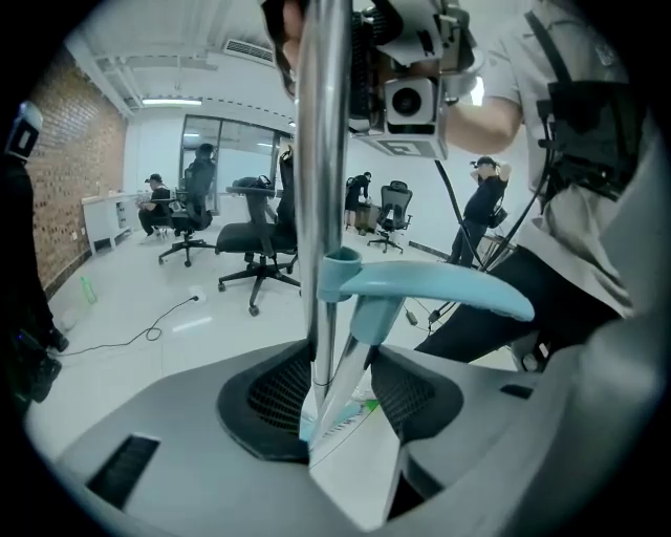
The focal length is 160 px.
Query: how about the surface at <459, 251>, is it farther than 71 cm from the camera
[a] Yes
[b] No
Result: a
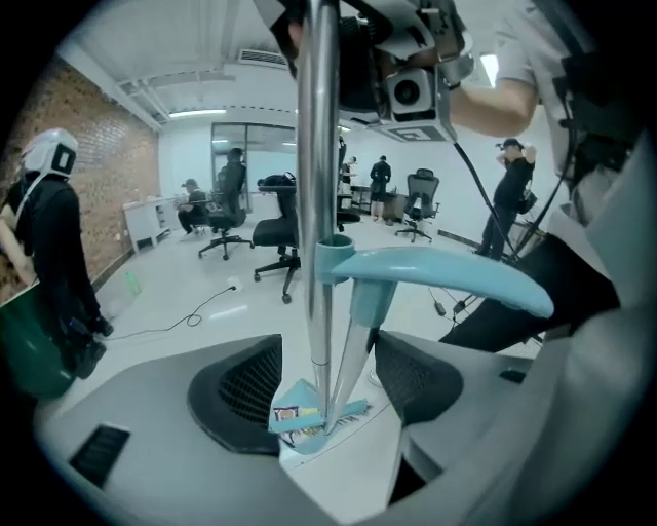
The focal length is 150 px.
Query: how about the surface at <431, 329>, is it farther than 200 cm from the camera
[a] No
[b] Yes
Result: a
